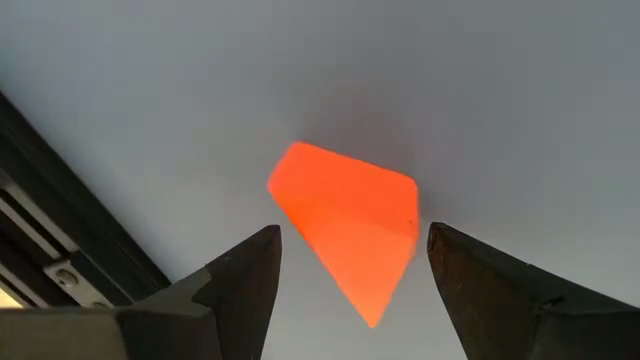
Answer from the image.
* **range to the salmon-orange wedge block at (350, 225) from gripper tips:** 2.2 cm
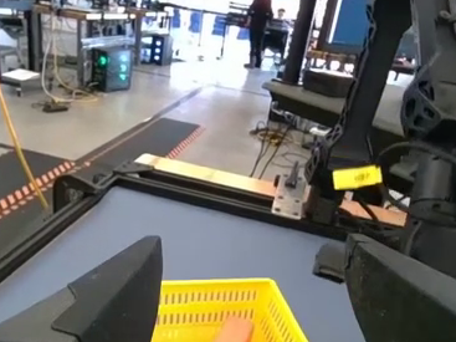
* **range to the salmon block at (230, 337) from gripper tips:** 31.4 cm
